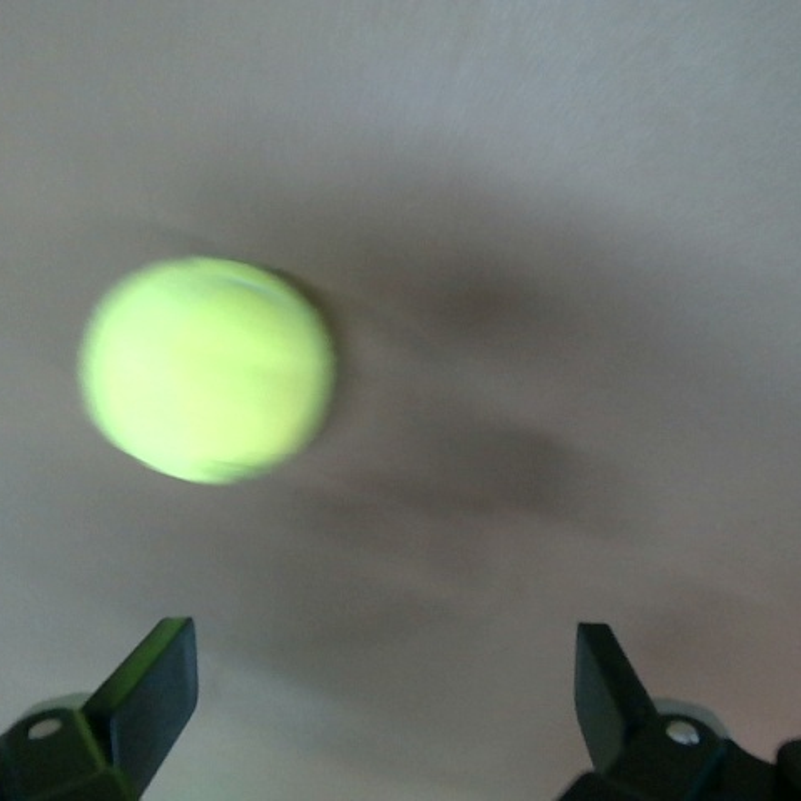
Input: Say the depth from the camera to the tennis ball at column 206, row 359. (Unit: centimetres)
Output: Approx. 20.3cm
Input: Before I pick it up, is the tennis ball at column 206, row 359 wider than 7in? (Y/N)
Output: N
